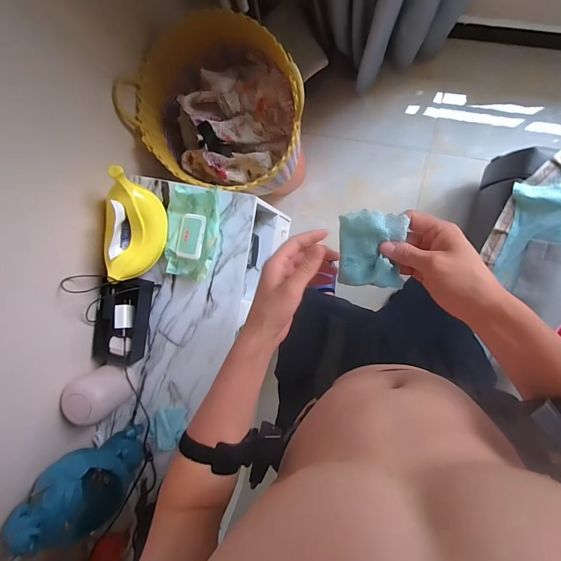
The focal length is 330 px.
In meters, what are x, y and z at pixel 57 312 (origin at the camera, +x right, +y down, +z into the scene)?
(-0.431, 0.060, 0.646)

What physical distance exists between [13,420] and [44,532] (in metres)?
0.20

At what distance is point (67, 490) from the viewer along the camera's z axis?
0.61 meters

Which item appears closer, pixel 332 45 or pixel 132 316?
pixel 132 316

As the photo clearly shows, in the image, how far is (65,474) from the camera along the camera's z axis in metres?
0.64

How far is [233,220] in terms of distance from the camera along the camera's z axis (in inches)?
28.67

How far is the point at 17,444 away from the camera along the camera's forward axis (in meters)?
0.60

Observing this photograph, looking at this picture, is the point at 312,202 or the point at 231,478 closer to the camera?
the point at 231,478

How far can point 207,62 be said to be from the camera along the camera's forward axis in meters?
0.87

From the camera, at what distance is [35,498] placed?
63.2 cm

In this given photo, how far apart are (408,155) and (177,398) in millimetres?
1306

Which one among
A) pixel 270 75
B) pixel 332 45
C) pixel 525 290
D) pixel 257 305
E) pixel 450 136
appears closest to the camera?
pixel 257 305

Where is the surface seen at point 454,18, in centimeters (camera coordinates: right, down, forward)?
(56.0, -84.4, 104.4)

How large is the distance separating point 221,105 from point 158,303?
0.50m

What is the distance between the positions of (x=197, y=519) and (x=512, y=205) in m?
1.13

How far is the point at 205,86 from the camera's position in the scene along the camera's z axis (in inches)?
31.54

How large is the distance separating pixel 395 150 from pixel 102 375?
1.37 metres

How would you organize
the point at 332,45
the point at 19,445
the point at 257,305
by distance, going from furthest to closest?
1. the point at 332,45
2. the point at 19,445
3. the point at 257,305

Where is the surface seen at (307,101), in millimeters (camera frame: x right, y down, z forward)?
(113, -740, 1353)

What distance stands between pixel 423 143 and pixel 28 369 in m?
1.51

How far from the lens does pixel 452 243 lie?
1.135 ft

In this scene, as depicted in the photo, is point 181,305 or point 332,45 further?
point 332,45

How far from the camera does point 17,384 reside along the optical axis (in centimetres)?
58.7
